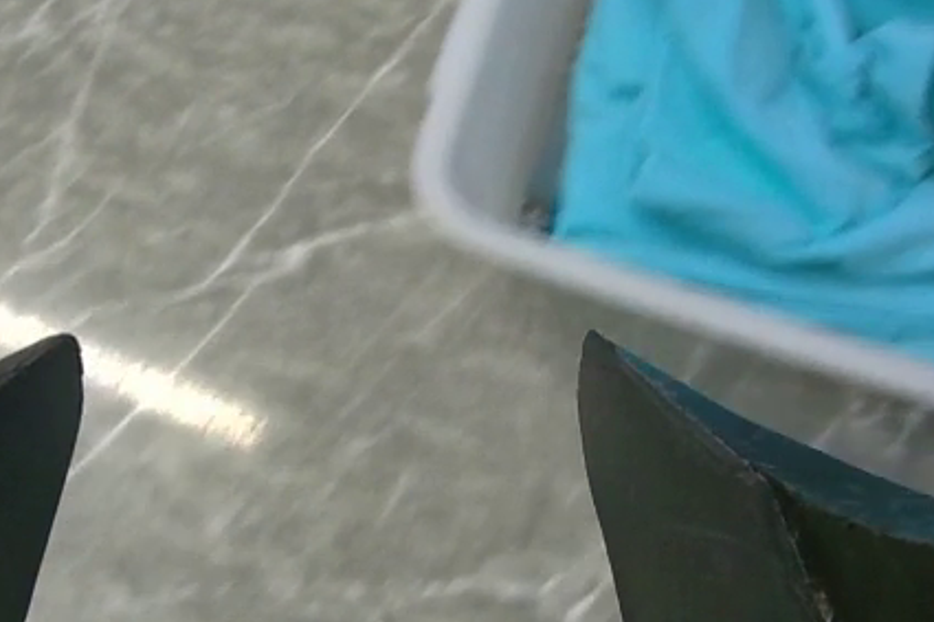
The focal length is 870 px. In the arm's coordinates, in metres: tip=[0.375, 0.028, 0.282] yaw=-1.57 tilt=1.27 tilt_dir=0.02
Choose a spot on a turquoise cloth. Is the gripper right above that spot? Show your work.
Turquoise cloth: pixel (805, 124)
Spot straight below the gripper: (393, 520)
Gap right in the image ≈ 0.180 m
Gap up in the image ≈ 0.152 m
Image right, in the arm's axes = (cos(yaw), sin(yaw)) = (cos(-1.57), sin(-1.57)) = (0.001, -1.000)
Image up, in the arm's axes = (-sin(yaw), cos(yaw)) = (1.000, 0.001)
Move = gap right × image right + gap up × image up = 0.180 × (0.001, -1.000) + 0.152 × (1.000, 0.001) = (0.152, -0.180) m
New position = tip + move = (0.375, 0.028) + (0.152, -0.180) = (0.527, -0.152) m
Distance to move = √(0.152² + (-0.180)²) = 0.236 m
Lined up (within 0.02 m)? 0.236 ≥ 0.02, so no
